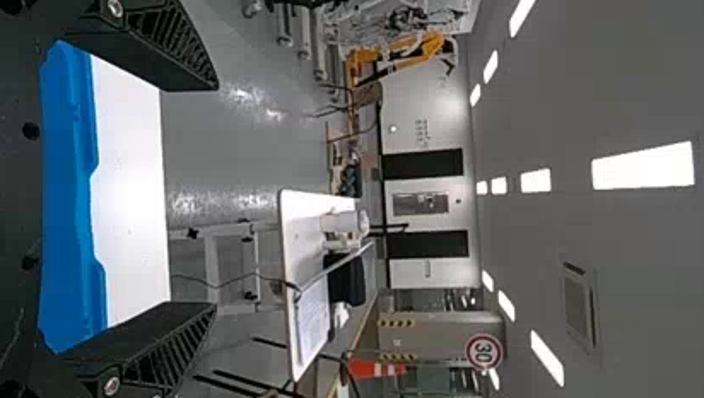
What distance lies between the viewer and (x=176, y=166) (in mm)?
1754

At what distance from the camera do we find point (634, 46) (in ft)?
8.816

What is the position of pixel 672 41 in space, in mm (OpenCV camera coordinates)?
(2028, -998, 2302)

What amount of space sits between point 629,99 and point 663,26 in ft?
1.832

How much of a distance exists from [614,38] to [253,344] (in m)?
3.599

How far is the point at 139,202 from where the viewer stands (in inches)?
18.44

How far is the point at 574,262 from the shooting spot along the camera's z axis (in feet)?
12.937

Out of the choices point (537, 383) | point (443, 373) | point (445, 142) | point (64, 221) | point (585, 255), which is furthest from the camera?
point (443, 373)

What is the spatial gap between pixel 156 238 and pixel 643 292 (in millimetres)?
3392

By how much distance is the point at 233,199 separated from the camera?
7.511ft

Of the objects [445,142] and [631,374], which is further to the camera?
[445,142]

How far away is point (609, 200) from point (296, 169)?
2783 mm

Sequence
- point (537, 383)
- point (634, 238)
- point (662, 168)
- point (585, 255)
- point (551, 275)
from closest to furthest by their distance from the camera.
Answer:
point (662, 168)
point (634, 238)
point (585, 255)
point (551, 275)
point (537, 383)

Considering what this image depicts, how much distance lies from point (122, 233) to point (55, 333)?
0.158m

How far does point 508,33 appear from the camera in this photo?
590.2 cm

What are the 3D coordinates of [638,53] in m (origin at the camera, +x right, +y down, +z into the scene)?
(2.084, -1.060, 2.645)

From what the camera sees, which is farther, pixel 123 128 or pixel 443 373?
pixel 443 373

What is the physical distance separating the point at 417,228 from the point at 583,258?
16.697 feet

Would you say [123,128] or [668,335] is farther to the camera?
[668,335]

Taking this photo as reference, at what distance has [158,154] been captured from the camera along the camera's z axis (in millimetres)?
507

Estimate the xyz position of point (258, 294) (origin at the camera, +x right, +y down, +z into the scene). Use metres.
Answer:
(-0.581, 0.598, 2.314)

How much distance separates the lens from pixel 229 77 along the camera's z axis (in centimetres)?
229.8

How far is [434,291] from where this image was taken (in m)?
8.923
